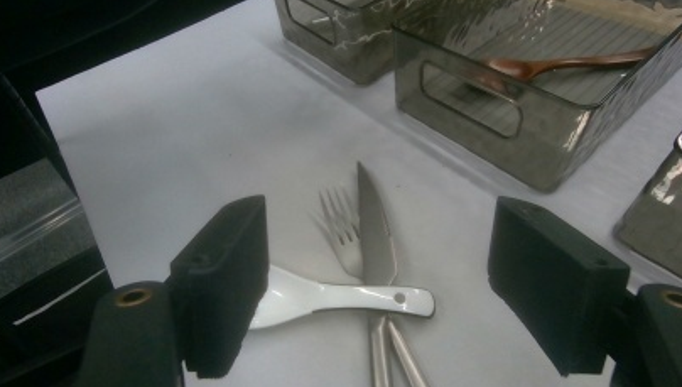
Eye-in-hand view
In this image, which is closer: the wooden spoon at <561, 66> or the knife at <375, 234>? The knife
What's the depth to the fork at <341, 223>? 0.261 m
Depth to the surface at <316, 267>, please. 0.242 m
